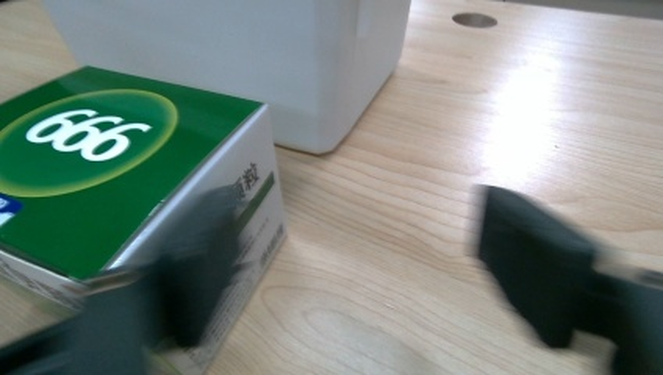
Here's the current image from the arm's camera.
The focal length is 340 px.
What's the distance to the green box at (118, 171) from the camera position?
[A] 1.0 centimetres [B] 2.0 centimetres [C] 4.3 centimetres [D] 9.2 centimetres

[D] 9.2 centimetres

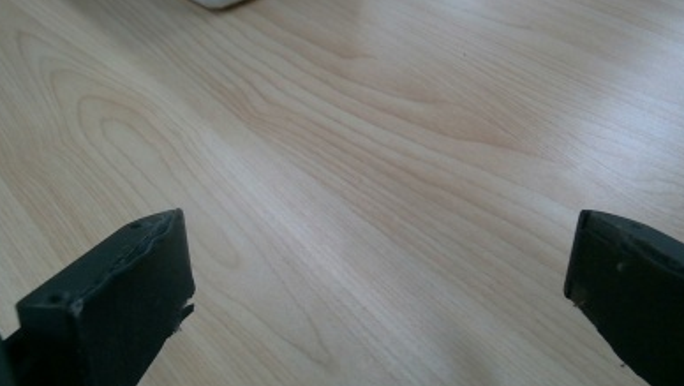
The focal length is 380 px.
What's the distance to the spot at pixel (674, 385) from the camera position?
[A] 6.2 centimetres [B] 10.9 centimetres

[A] 6.2 centimetres

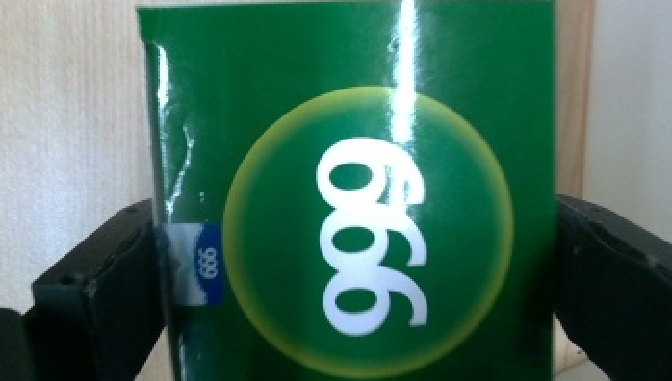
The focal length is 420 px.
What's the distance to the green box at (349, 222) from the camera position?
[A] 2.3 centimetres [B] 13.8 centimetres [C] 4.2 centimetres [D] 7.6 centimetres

[D] 7.6 centimetres

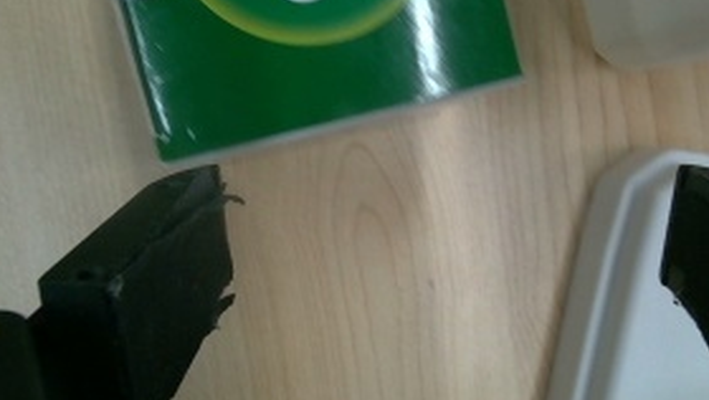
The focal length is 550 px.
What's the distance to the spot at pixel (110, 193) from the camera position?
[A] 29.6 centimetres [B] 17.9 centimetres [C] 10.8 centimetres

[B] 17.9 centimetres

